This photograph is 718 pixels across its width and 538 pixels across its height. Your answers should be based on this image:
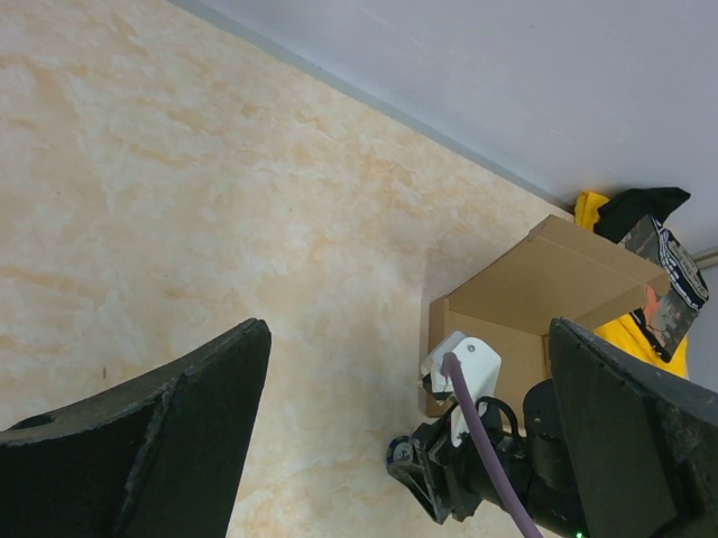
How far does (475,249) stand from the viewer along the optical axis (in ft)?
2.10

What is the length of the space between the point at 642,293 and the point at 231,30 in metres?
0.56

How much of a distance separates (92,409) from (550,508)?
328mm

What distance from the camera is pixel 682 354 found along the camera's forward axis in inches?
30.88

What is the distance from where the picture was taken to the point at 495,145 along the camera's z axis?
28.36 inches

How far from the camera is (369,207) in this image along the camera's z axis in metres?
0.57

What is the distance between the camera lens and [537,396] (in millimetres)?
321

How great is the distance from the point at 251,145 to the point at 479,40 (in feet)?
0.97

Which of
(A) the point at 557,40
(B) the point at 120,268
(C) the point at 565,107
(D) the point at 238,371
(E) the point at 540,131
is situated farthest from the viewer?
(E) the point at 540,131

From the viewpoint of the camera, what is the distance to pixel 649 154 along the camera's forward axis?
0.69 m

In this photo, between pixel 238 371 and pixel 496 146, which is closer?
pixel 238 371

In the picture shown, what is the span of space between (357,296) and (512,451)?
0.23 m

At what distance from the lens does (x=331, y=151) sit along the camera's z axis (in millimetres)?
574

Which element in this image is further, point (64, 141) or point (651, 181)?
point (651, 181)

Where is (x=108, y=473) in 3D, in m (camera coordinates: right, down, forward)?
(-0.036, 0.030, 0.074)

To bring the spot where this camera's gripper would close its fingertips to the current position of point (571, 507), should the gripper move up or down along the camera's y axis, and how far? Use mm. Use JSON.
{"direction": "down", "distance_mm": 143}

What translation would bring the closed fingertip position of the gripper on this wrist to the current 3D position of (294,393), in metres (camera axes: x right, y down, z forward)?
(-0.074, 0.097, 0.311)

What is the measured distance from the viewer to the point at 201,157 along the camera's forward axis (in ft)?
1.61

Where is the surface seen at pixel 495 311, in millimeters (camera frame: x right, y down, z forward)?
(169, 52, 584)

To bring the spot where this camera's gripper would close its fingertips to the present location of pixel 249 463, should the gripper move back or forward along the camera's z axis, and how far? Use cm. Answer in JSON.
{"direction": "forward", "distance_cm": 27.2}

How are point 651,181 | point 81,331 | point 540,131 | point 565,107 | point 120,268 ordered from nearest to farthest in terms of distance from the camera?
1. point 81,331
2. point 120,268
3. point 565,107
4. point 540,131
5. point 651,181

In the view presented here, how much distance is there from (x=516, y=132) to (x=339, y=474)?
20.52 inches

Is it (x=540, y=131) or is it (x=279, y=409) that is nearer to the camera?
(x=279, y=409)

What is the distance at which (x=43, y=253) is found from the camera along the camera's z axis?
398mm

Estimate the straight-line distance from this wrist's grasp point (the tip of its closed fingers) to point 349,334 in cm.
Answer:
36.2

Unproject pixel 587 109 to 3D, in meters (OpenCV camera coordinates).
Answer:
(0.313, -0.219, 0.633)

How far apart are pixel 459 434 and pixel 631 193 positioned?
0.59 meters
